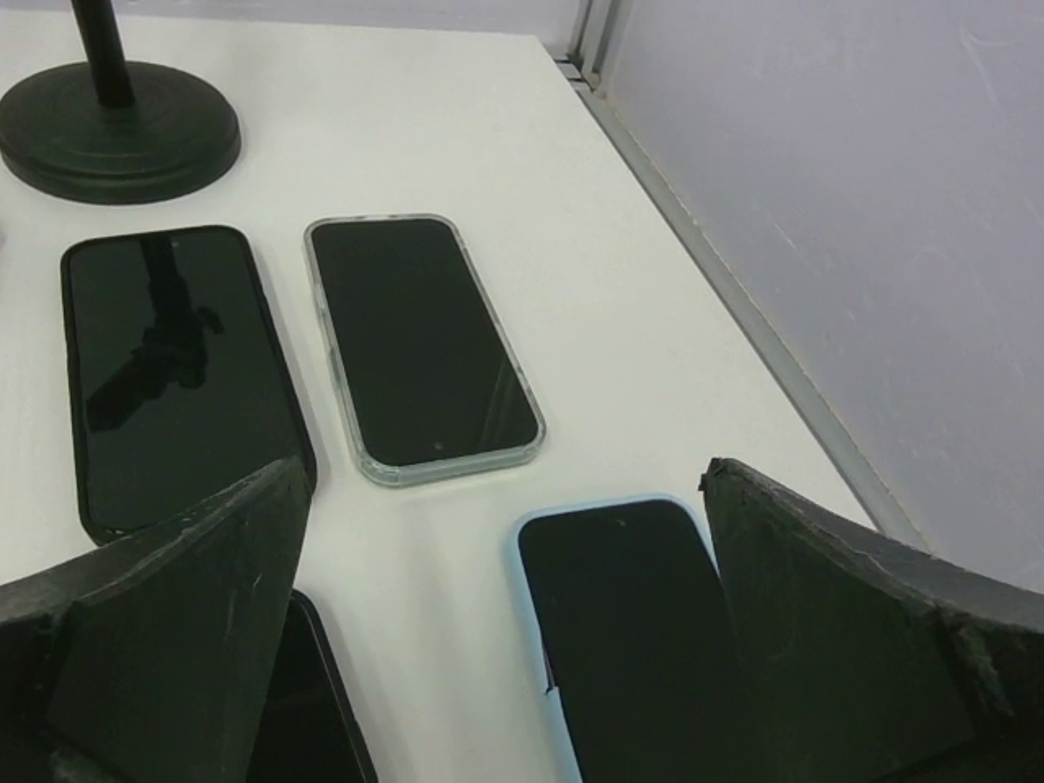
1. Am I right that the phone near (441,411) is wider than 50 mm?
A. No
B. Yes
B
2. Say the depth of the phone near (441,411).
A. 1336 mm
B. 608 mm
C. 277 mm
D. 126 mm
C
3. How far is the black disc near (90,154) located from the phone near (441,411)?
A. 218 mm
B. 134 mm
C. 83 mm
A
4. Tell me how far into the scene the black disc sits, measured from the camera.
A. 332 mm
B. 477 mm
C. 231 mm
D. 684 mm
A
